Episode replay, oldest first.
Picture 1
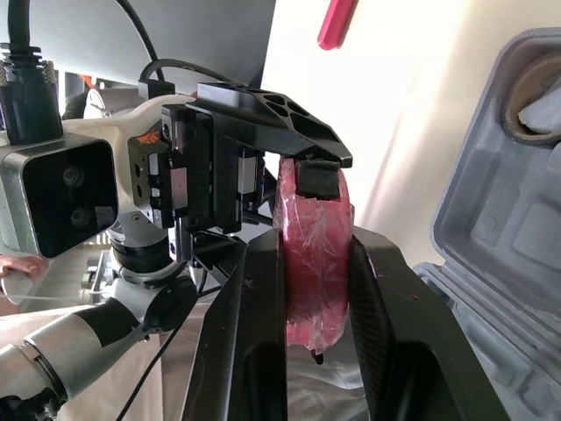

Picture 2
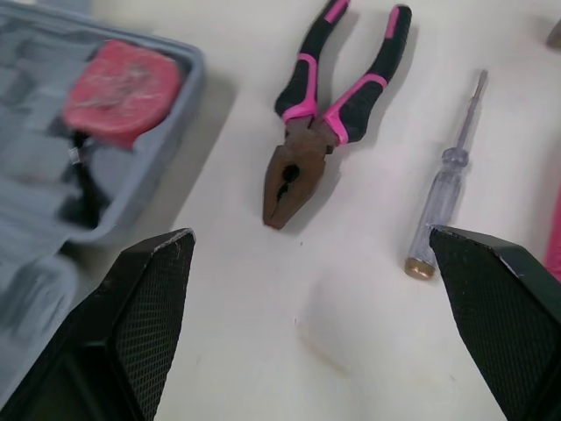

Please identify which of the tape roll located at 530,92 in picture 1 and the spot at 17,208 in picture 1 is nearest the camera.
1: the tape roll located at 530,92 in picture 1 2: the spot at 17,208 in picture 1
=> 2
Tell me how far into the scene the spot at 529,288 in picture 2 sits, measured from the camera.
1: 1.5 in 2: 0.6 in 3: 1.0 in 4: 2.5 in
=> 4
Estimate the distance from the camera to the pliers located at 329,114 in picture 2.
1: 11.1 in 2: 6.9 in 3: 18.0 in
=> 2
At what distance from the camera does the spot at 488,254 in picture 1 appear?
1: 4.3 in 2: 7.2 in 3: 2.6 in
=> 2
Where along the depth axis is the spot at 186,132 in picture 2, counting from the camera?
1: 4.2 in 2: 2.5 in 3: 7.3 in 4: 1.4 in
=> 3
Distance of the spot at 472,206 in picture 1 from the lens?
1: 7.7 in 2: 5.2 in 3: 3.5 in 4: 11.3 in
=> 1
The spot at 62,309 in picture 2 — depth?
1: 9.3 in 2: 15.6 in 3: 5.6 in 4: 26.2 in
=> 3
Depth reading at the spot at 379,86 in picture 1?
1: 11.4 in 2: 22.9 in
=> 1
